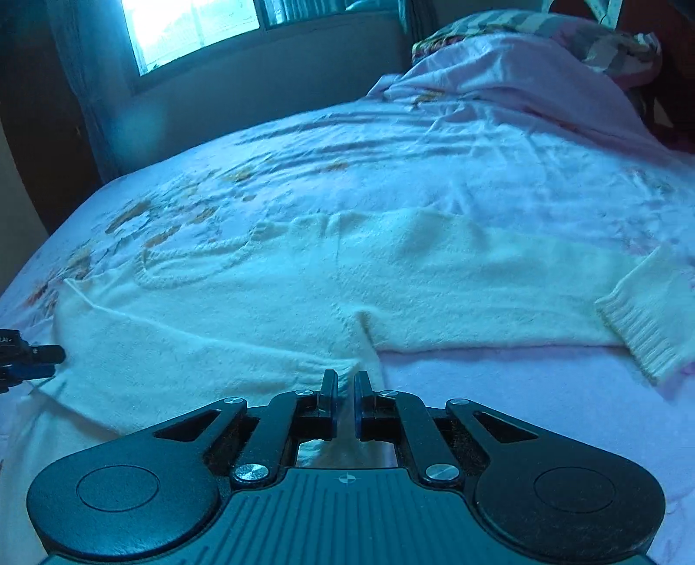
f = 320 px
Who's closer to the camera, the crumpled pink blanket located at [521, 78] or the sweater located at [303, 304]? The sweater.
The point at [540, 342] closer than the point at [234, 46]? Yes.
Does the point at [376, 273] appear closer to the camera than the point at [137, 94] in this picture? Yes.
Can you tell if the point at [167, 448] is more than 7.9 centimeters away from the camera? No.
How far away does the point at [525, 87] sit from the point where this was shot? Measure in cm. Around 46.8 centimeters.
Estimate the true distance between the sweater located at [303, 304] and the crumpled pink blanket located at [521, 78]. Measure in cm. Around 62.9 centimeters.
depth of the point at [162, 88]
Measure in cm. Around 135.8 centimeters.
